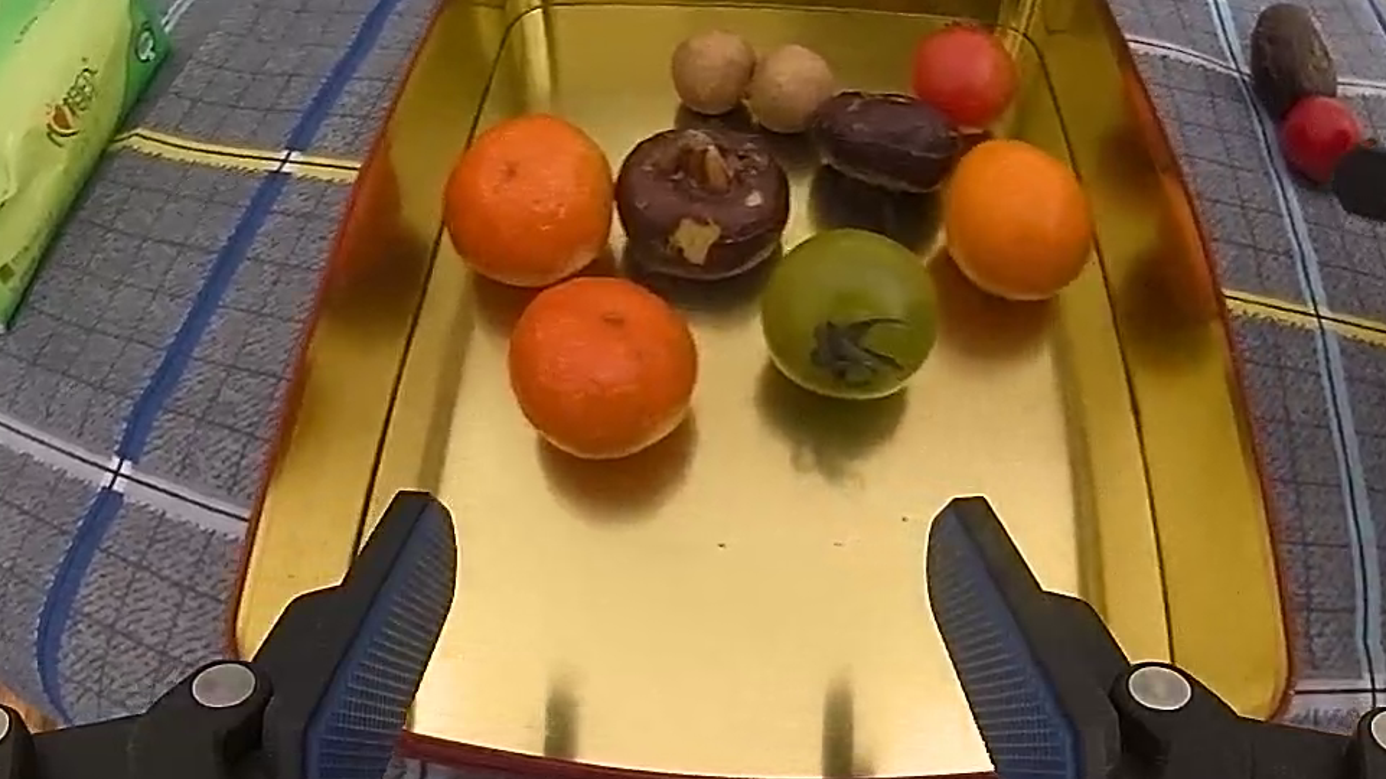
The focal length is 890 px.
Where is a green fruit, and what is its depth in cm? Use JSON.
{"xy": [847, 297], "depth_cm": 17.7}
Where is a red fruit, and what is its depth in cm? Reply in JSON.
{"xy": [968, 77], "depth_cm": 23.1}
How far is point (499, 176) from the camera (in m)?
0.196
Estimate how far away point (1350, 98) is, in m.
0.261
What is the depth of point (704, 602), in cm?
17.2
